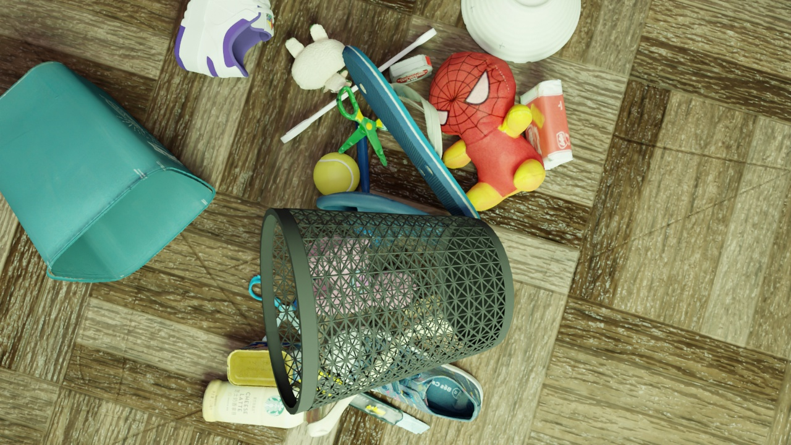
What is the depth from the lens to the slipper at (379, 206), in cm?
76.5
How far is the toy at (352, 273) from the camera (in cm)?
77.8
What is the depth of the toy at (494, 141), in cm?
78.3
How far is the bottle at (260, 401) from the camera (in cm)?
79.0
